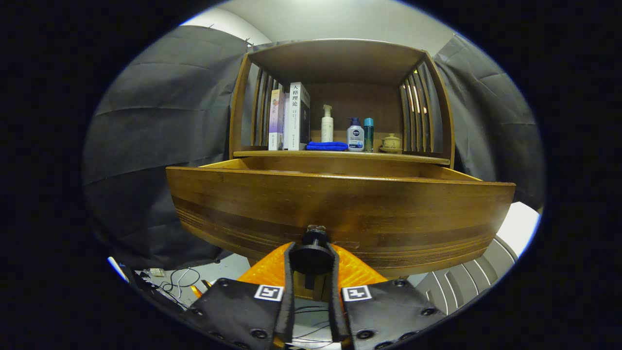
What's farther from the viewpoint: the white pump bottle located at (327, 124) or the point at (351, 258)?
=> The white pump bottle located at (327, 124)
What's farther from the viewpoint: the white-and-blue bottle located at (356, 135) or the wooden drawer located at (340, 209)?
=> The white-and-blue bottle
What's farther from the viewpoint: the point at (445, 158) or the small ceramic pot located at (391, 142)?
=> The small ceramic pot located at (391, 142)
What's farther from the viewpoint: the point at (341, 83) or the folded blue cloth located at (326, 145)?
=> The point at (341, 83)
What's farther from the viewpoint: the point at (371, 255) or the point at (219, 102)?
=> The point at (219, 102)
Let me check the distance from the white-and-blue bottle located at (356, 135) to the folded blue cloth located at (326, 145). Measure in centimetres.
=> About 12.0 cm
how far apart the white pump bottle located at (327, 124) and the small ceramic pot located at (391, 142)
Measure in centimetres.
=> About 24.4 cm
Distance between the point at (417, 252) and the wooden drawer located at (340, 209) please
Measure in centimetres.
=> About 11.0 cm
